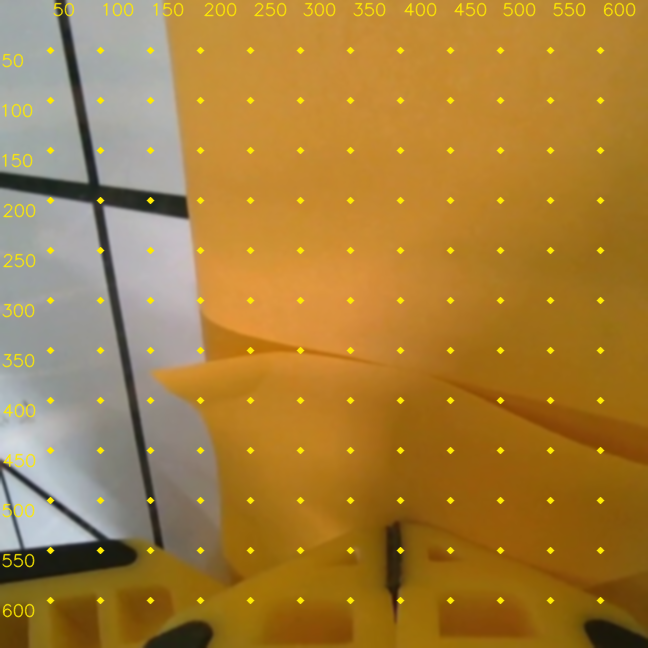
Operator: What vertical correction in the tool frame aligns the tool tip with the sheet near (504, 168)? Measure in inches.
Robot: 2.4 in up
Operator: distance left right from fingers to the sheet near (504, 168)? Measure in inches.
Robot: 0.4 in to the right
